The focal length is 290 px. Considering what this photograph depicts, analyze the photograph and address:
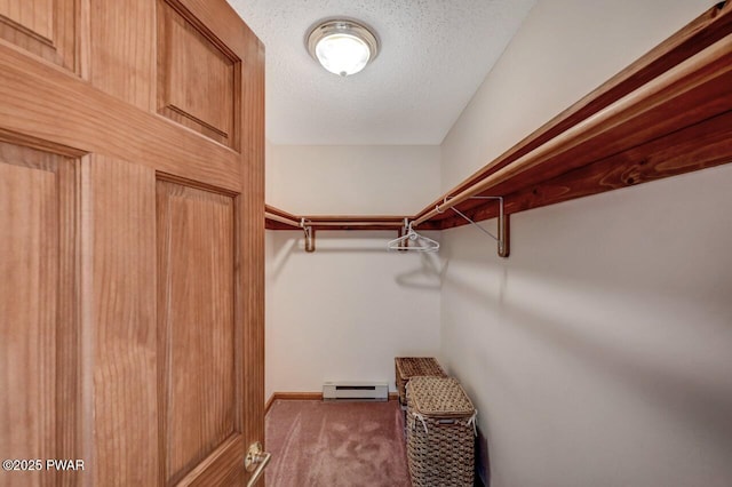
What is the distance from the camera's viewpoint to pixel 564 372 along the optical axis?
0.97 metres

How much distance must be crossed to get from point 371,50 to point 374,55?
5 cm

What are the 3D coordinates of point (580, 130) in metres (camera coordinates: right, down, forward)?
(0.39, -0.20, 0.52)

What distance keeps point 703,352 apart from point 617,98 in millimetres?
581

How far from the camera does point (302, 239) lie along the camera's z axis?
270 cm

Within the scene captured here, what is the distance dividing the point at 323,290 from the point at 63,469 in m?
2.30

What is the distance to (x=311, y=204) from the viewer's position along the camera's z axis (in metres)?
2.73

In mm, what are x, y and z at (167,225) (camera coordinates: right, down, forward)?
(-393, -35, 567)

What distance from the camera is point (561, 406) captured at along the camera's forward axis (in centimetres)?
99

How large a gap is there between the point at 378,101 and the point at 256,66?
3.98 ft

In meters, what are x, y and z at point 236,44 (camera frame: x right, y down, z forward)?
(-0.34, -0.52, 0.75)

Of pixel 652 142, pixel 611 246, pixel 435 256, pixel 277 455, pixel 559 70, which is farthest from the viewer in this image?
pixel 435 256

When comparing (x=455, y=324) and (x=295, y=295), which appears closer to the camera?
(x=455, y=324)

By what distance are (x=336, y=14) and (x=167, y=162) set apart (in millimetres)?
1071

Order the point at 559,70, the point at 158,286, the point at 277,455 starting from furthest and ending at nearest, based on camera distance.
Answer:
the point at 277,455, the point at 559,70, the point at 158,286

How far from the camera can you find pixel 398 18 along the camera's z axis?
1224mm

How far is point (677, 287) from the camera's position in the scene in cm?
63

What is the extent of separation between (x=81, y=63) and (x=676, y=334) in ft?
3.99

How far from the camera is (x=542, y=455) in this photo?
1.09 m

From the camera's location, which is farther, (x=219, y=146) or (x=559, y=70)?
(x=559, y=70)

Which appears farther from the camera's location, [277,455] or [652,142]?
[277,455]

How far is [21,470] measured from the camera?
14.3 inches

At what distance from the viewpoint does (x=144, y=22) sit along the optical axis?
0.52m
